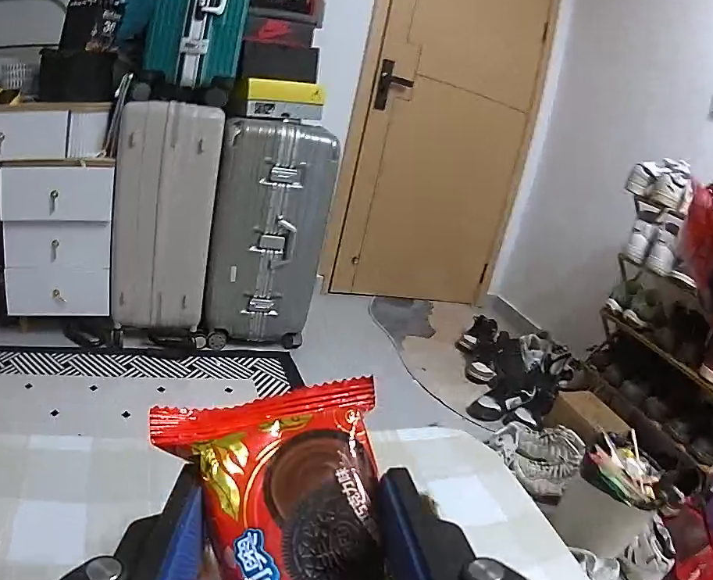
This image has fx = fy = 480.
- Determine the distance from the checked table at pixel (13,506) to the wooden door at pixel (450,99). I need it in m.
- 2.82 meters
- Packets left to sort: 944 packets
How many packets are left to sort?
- 944 packets
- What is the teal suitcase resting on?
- The teal suitcase is resting on top of the upright suitcases.
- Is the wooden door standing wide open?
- No, the wooden door is closed.
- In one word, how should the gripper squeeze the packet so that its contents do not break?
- Gently
